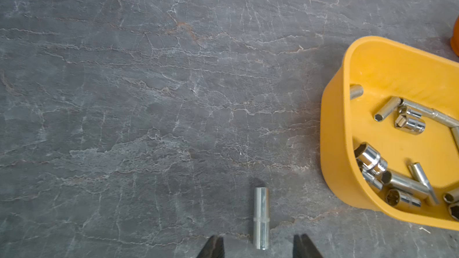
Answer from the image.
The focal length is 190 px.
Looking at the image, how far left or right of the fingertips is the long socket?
right 0.3cm
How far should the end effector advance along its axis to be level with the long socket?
6.0cm
